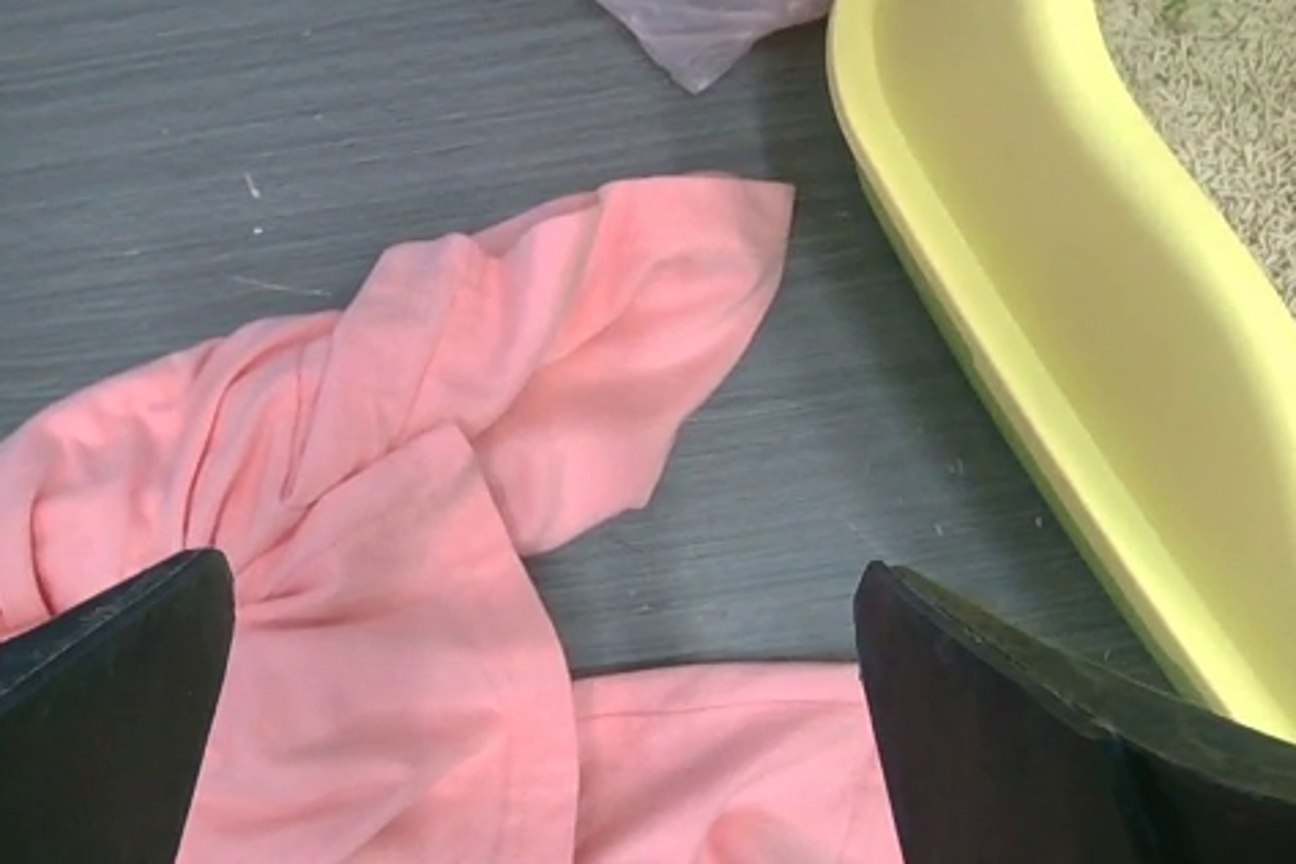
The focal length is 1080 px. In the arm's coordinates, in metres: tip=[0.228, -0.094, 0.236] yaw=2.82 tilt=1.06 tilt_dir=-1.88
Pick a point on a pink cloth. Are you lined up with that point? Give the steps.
Pink cloth: pixel (422, 619)
Spot straight below the gripper: (557, 622)
Gap right in the image ≈ -0.041 m
Gap up in the image ≈ 0.000 m
Image right, in the arm's axes = (cos(yaw), sin(yaw)) = (cos(2.82), sin(2.82)) = (-0.949, 0.316)
Image up, in the arm's axes = (-sin(yaw), cos(yaw)) = (-0.316, -0.949)
Move = gap right × image right + gap up × image up = -0.041 × (-0.949, 0.316) + 0.000 × (-0.316, -0.949) = (0.039, -0.013) m
New position = tip + move = (0.228, -0.094) + (0.039, -0.013) = (0.267, -0.107) m
Distance to move = √(0.039² + (-0.013)²) = 0.041 m
Lined up (within 0.02 m)? 0.041 ≥ 0.02, so no
